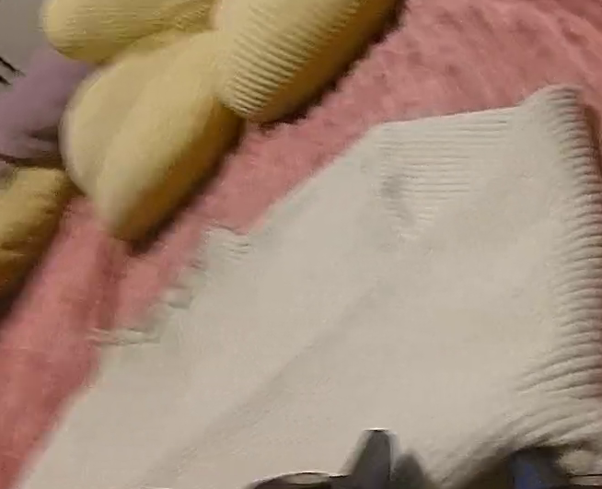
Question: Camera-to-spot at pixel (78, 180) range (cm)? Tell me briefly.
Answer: It's 66.9 centimetres away.

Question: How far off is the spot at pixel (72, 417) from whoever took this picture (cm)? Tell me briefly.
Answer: Depth: 41.2 centimetres.

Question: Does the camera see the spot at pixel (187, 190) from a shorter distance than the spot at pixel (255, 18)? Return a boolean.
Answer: false

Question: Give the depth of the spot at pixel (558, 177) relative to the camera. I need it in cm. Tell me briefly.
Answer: It's 18.9 centimetres away.

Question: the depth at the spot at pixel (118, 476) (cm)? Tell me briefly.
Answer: It's about 32.0 centimetres away.

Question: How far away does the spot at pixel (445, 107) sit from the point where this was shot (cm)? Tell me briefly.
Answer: Roughly 27.6 centimetres.

